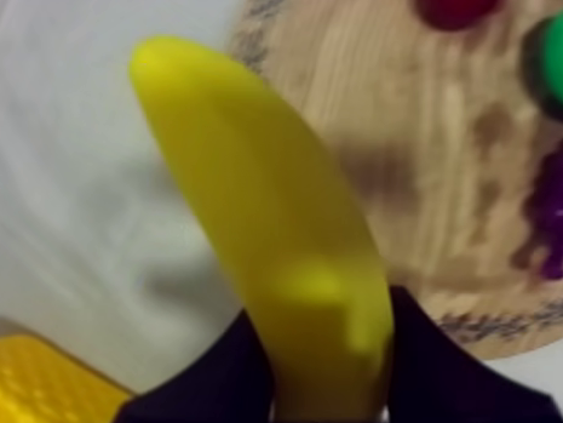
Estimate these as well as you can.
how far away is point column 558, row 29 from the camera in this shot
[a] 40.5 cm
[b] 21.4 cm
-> b
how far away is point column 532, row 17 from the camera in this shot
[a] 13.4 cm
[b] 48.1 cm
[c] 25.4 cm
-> c
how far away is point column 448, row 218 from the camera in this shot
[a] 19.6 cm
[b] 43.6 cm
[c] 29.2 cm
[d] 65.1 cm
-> c
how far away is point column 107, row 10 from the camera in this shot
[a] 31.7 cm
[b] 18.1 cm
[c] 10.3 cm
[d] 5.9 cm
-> a
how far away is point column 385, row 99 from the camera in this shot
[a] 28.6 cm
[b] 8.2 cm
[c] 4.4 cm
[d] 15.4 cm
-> a
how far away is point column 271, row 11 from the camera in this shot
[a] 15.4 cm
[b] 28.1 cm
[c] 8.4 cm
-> b
